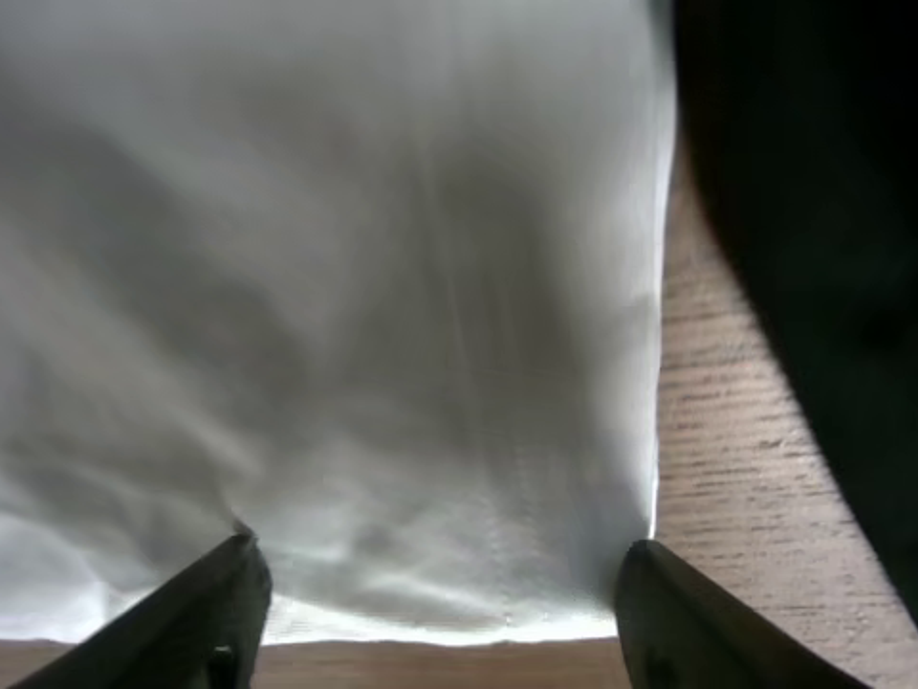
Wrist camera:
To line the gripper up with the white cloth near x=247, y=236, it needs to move 2.4 cm left.
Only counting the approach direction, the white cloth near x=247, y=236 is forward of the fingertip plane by 0.6 cm.
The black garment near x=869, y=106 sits 7.9 cm from the gripper's fingertips.
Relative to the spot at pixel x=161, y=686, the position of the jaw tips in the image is higher.
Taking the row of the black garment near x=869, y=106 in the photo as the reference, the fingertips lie below it.
